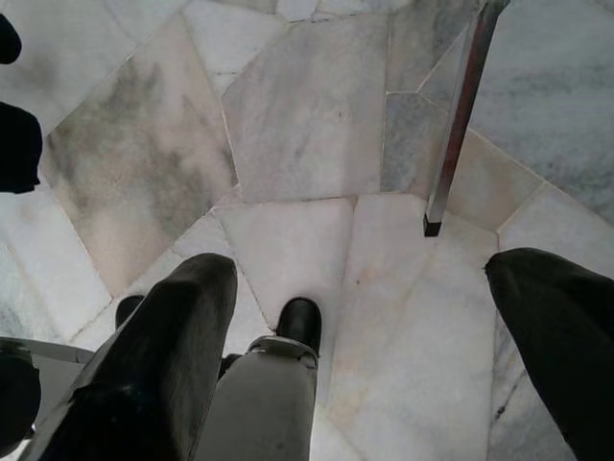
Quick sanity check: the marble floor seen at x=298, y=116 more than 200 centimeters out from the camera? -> no
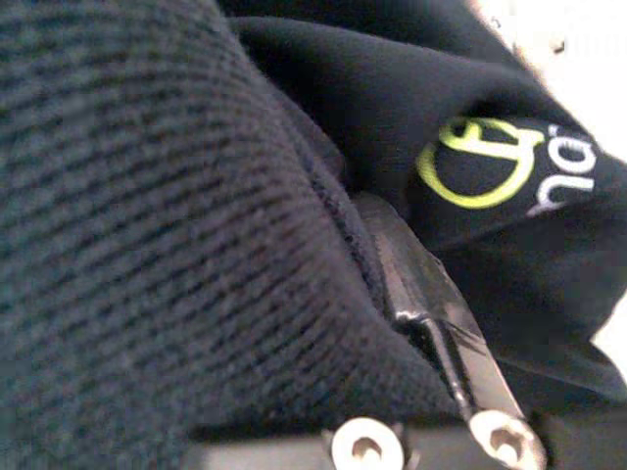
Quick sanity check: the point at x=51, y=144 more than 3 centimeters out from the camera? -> yes
